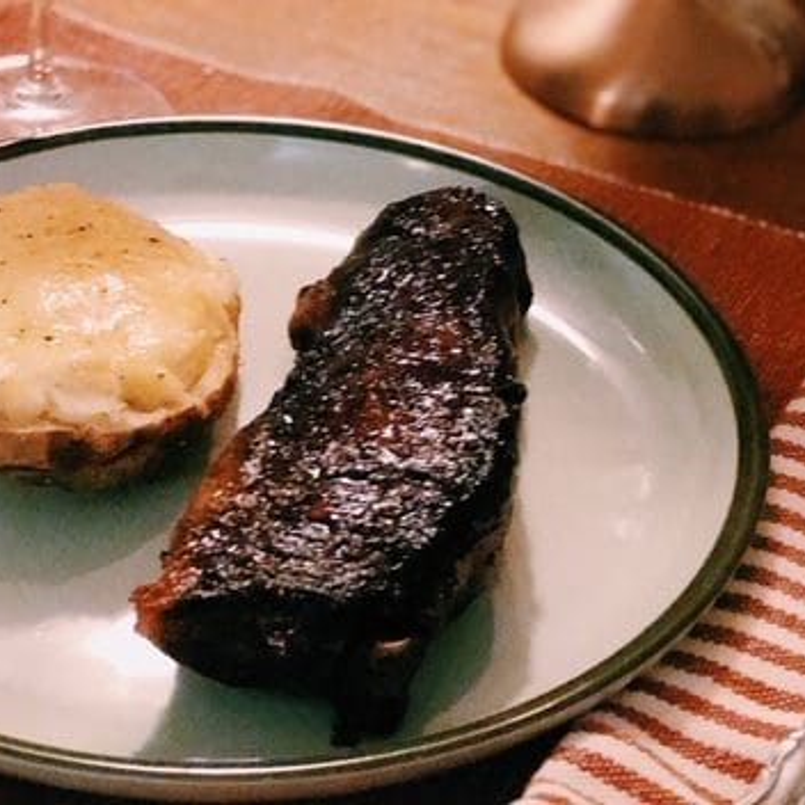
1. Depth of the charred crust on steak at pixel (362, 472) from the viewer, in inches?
24.2in
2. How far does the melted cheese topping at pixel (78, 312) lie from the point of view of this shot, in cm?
67.1cm
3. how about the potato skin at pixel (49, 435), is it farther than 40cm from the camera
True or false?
true
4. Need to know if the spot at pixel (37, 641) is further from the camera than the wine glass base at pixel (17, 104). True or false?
false
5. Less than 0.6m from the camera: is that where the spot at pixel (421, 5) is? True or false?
false
